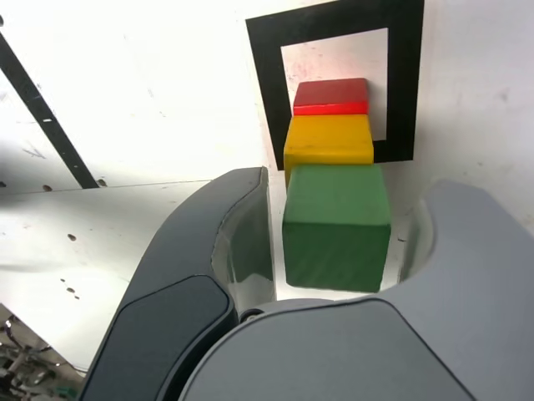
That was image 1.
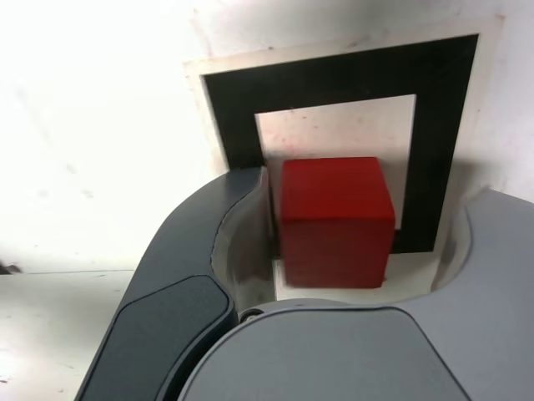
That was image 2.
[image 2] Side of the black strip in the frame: right.
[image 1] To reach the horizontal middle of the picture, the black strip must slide right.
